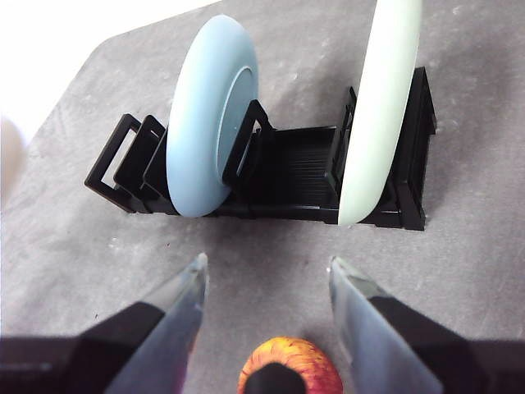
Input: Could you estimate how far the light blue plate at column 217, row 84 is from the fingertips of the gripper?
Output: roughly 20.7 cm
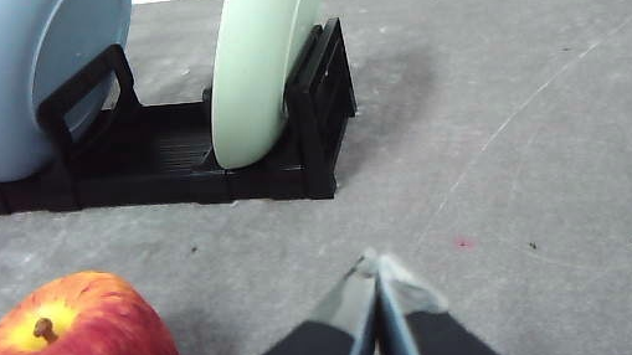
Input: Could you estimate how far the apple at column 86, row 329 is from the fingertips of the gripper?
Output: roughly 13.5 cm
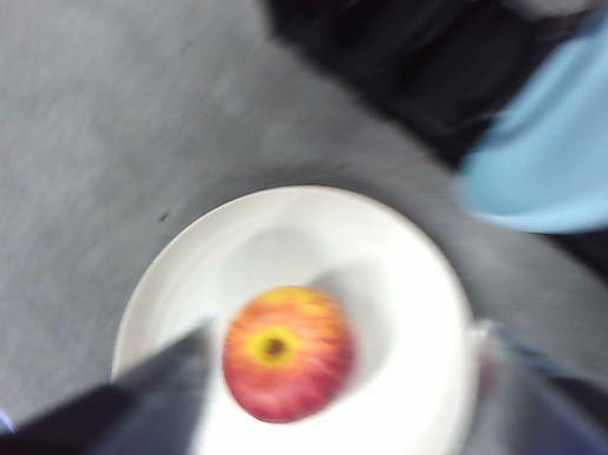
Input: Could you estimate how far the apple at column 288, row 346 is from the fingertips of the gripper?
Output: roughly 13.2 cm
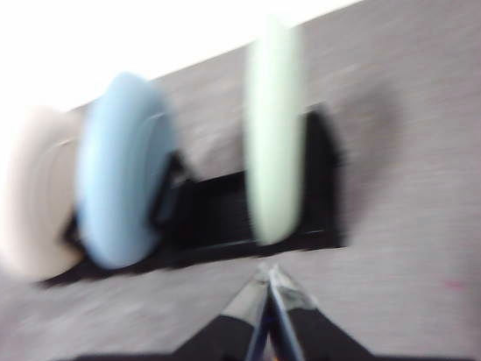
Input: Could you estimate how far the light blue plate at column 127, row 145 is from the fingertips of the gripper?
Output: roughly 24.1 cm
